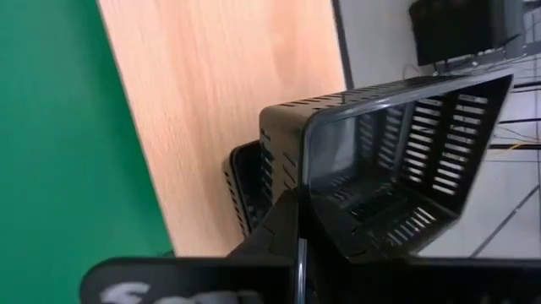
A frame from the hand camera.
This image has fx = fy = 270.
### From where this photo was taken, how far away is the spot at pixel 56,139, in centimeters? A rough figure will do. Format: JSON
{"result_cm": 27}

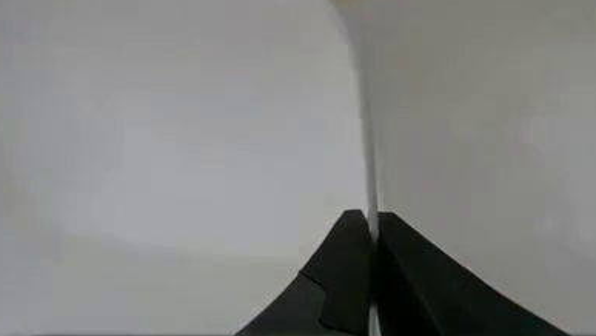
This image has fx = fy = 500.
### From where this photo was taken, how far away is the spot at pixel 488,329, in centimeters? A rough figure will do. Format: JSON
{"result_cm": 6}

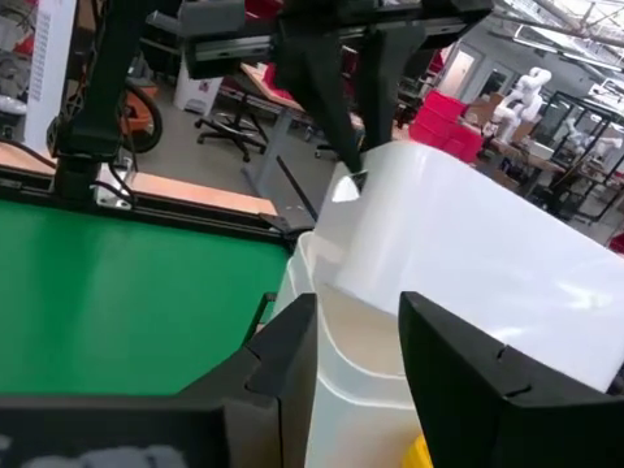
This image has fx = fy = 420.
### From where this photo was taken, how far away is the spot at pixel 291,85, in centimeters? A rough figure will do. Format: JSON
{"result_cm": 25}

